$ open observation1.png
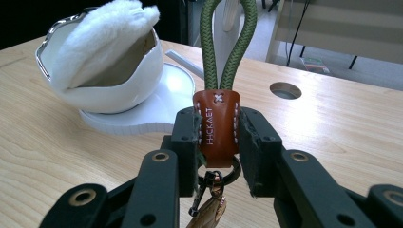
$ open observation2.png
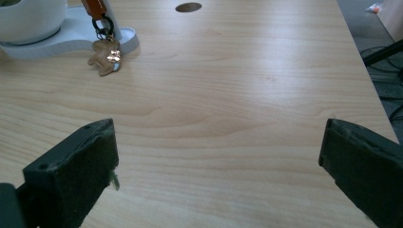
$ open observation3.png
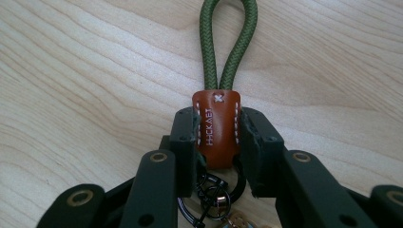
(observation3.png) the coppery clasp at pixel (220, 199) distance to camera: 9.7 cm.
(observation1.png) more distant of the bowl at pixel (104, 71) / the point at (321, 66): The point at (321, 66).
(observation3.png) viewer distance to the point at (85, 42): 12.1 cm.
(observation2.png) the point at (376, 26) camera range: 154.4 cm.
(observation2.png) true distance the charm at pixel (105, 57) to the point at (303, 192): 25.5 cm.
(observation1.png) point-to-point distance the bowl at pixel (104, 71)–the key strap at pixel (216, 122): 15.7 cm.
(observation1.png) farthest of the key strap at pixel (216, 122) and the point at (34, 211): The point at (34, 211).
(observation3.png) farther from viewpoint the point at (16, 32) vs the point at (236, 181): The point at (16, 32).
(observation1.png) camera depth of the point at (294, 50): 200.1 cm.
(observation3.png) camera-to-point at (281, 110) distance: 11.5 cm.
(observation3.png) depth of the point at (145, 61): 11.9 cm.
